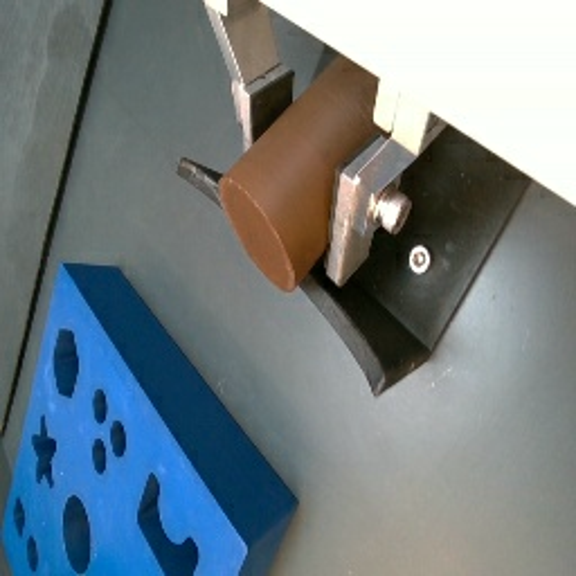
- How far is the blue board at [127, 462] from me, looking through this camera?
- 0.229 m
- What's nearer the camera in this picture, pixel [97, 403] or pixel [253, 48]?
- pixel [253, 48]
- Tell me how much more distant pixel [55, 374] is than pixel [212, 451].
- 0.075 m
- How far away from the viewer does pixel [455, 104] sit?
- 0.069 m
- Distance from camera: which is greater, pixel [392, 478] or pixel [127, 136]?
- pixel [127, 136]
